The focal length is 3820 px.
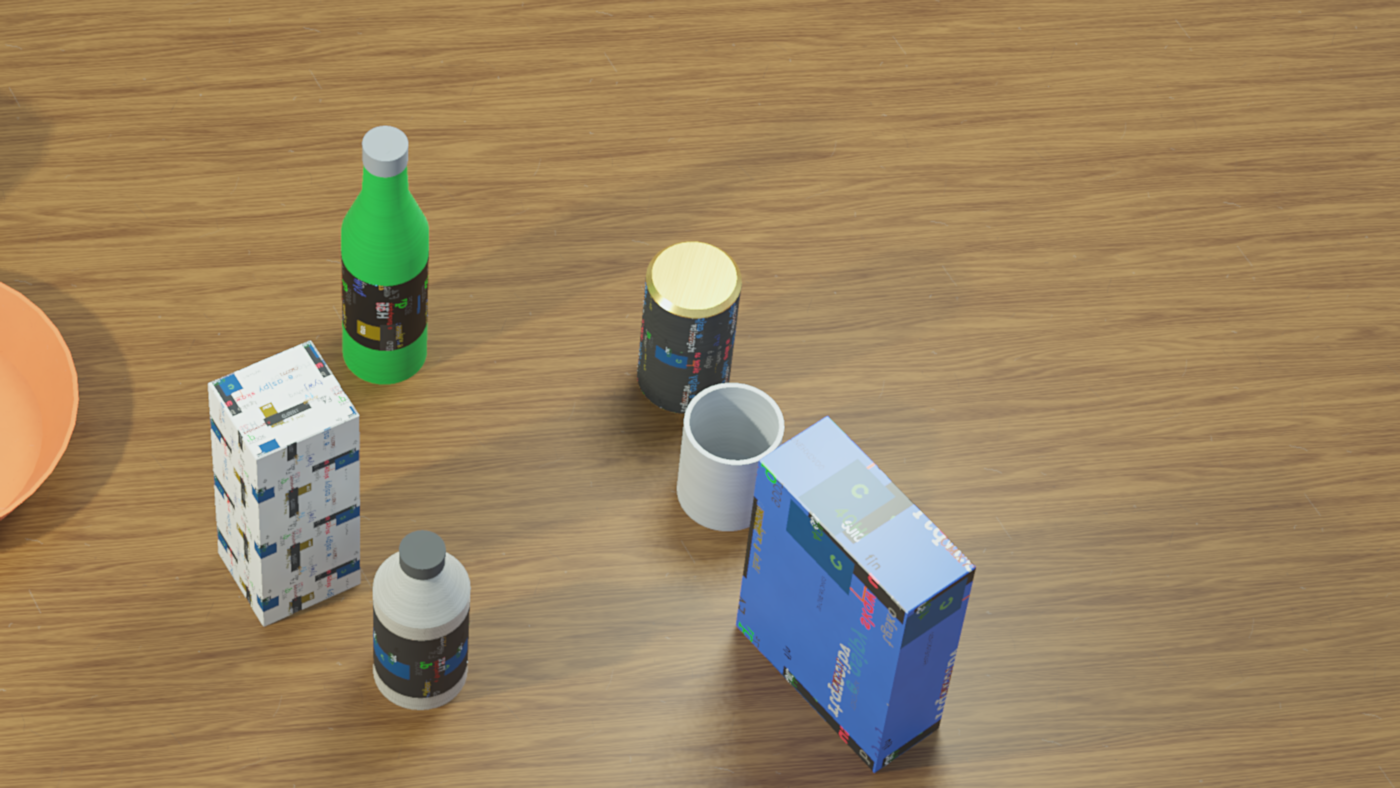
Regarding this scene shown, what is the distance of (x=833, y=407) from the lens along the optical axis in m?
2.718

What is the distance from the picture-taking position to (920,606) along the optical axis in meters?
2.390

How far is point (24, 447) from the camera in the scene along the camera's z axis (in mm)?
2646

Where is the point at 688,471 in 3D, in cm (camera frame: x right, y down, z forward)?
(-0.8, 5.3, 261.9)

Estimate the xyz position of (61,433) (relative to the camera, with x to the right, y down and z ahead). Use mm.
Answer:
(-437, 27, 2618)

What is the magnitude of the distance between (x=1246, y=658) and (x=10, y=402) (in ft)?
2.868

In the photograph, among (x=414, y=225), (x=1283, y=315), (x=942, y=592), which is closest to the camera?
(x=942, y=592)

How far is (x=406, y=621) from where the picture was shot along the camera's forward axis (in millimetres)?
2466

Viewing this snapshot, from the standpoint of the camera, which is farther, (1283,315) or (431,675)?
(1283,315)

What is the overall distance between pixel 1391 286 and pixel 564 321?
2.005 feet

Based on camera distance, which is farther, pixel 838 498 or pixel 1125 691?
pixel 1125 691

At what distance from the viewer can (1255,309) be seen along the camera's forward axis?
279.5 cm

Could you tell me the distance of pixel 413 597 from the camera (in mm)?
2459

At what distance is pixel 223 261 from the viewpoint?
9.045 ft

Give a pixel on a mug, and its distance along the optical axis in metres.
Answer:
[725, 453], 2.683 metres

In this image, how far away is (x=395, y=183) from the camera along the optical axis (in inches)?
100.29

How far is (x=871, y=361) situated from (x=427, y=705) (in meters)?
0.430

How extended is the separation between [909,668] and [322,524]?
1.309ft
